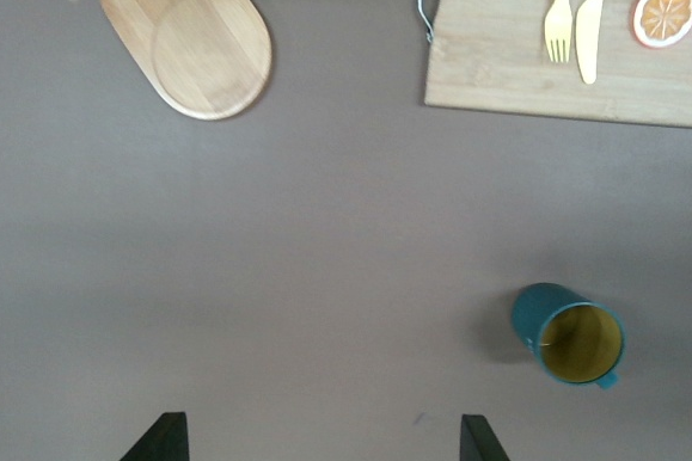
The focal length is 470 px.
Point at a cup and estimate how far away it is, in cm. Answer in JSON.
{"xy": [573, 335], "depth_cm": 51.1}
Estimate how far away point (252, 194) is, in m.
0.523
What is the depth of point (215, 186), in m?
0.524
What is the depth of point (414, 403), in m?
0.556
